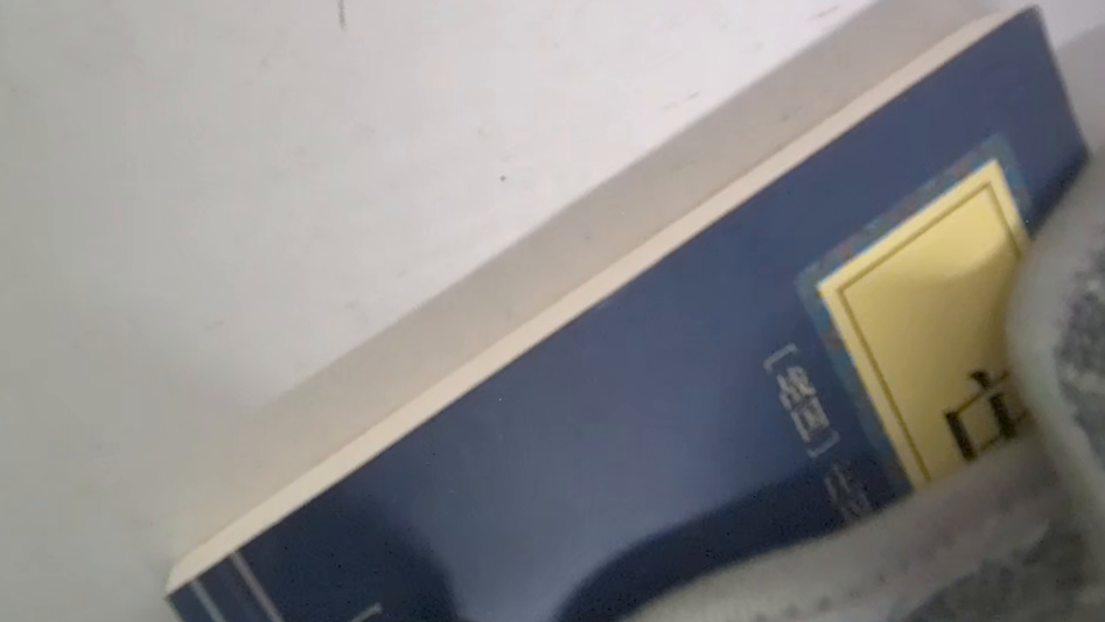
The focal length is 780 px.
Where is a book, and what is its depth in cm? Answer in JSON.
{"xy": [750, 381], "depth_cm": 9.9}
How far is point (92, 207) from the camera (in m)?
0.088
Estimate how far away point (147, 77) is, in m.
0.088
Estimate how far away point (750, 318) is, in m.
0.097
